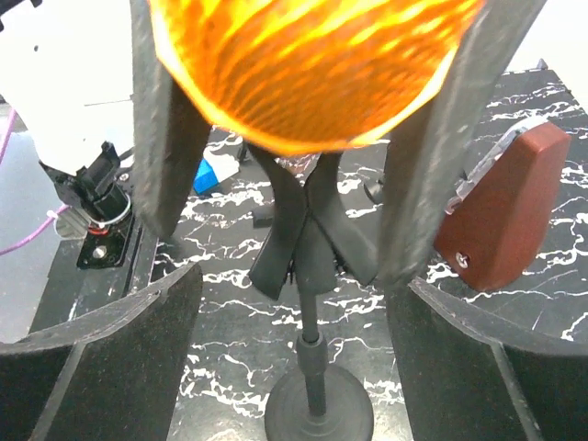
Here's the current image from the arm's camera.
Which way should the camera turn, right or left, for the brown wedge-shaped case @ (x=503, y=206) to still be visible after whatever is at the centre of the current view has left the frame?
Right.

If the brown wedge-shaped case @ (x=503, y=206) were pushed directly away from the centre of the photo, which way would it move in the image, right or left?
Right.

